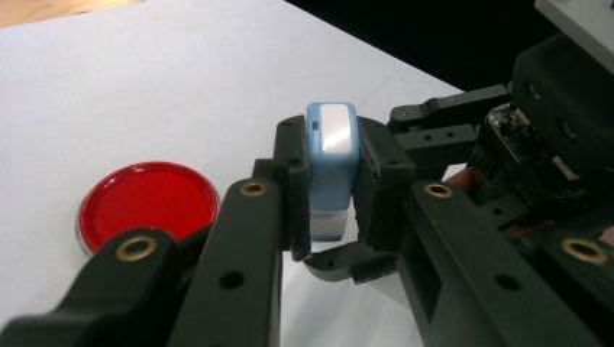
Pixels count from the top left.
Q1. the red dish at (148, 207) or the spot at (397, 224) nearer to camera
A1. That's the spot at (397, 224).

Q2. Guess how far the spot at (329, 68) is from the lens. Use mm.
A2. Maybe 388 mm.

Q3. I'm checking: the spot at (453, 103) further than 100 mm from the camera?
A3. Yes

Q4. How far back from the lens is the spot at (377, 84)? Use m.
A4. That's 0.392 m.

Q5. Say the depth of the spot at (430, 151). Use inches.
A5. Close to 5.9 in.

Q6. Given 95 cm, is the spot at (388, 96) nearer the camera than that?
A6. Yes

